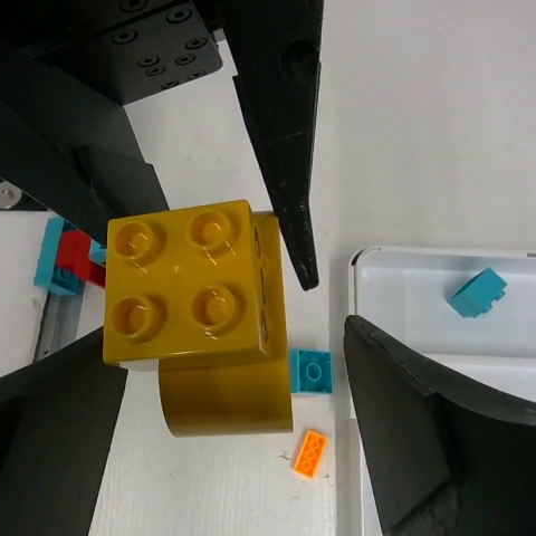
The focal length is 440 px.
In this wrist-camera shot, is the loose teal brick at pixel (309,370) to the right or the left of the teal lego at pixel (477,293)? Left.
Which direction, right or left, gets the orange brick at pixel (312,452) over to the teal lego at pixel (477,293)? Right.
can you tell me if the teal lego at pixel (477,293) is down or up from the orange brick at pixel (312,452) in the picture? Up.
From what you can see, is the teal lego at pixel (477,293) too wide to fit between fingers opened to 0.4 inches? Yes.
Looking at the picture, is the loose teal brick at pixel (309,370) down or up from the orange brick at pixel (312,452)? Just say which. Up.
